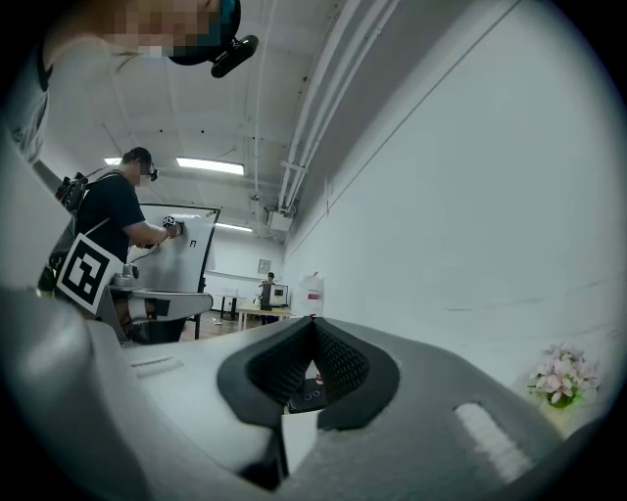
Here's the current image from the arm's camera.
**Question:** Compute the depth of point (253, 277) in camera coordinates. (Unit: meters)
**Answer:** 4.625 m

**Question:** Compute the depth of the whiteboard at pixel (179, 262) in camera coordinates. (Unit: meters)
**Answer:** 0.876 m

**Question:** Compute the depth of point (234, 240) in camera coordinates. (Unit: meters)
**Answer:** 4.700 m

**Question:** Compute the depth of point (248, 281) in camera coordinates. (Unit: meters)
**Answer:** 4.542 m

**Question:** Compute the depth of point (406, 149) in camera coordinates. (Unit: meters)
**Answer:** 0.692 m

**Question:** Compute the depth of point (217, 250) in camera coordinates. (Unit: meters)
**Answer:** 4.430 m

